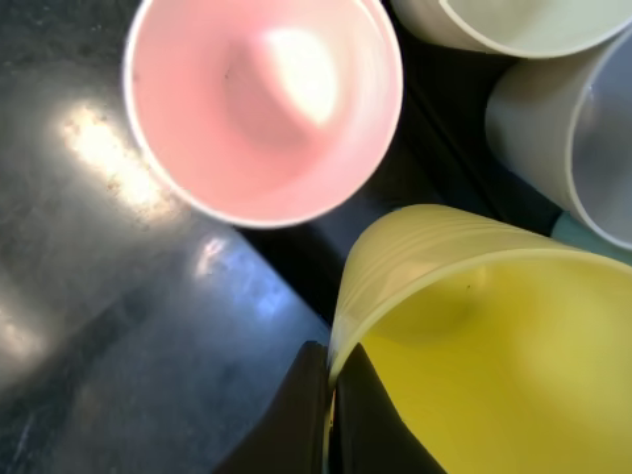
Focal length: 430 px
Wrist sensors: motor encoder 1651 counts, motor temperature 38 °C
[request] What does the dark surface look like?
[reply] It is shiny and mottled, with bright patches of reflected light.
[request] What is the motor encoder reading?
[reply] The motor encoder reads 1651 counts.
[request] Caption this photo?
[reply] A gripper holds the rim of a yellow cup beside other pastel cups on a dark surface.
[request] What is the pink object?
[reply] A plastic cup
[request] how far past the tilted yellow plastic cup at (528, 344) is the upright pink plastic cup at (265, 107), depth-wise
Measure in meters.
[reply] 0.055
